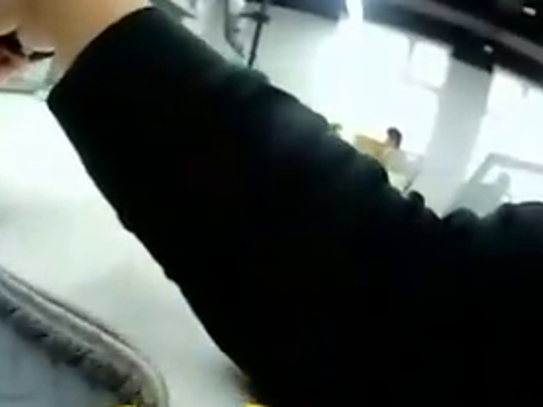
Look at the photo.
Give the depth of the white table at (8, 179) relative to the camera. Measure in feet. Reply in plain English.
The white table at (8, 179) has a depth from the camera of 1.1 feet.
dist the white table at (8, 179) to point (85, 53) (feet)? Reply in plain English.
The white table at (8, 179) and point (85, 53) sit about 0.7 feet from each other.
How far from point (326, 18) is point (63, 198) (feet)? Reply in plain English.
The real-world distance between point (63, 198) and point (326, 18) is approximately 16.9 feet.
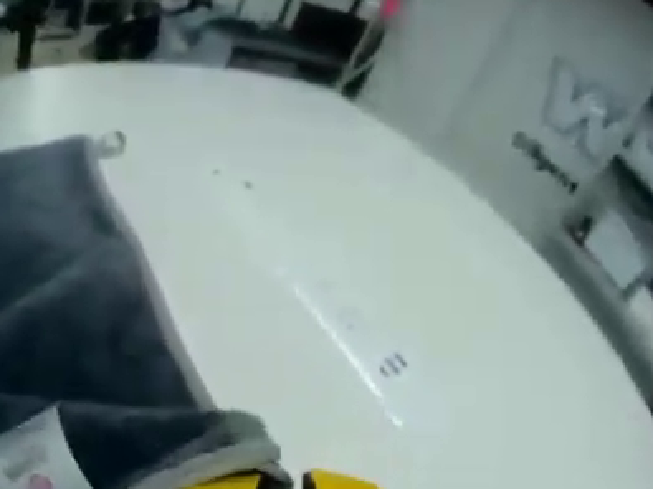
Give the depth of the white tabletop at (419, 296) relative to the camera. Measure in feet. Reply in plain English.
The white tabletop at (419, 296) has a depth from the camera of 1.0 feet.
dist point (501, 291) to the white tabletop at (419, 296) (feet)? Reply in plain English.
Point (501, 291) and the white tabletop at (419, 296) sit about 0.6 feet from each other.
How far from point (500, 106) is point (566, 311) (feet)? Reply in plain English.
The real-world distance between point (566, 311) and point (500, 106) is approximately 7.1 feet.
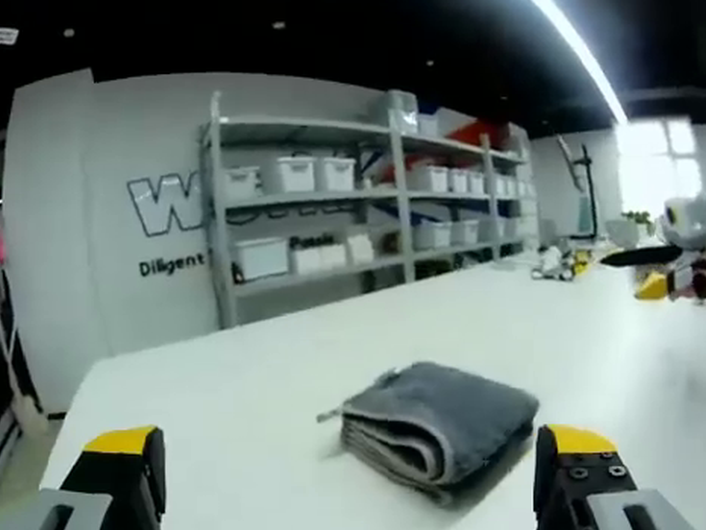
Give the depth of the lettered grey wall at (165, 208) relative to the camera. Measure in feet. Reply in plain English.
The lettered grey wall at (165, 208) has a depth from the camera of 7.0 feet.
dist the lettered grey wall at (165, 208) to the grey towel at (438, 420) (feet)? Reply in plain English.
The lettered grey wall at (165, 208) and the grey towel at (438, 420) sit about 8.1 feet from each other.
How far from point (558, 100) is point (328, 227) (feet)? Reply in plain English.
The real-world distance between point (328, 227) and point (558, 100) is approximately 13.1 feet.
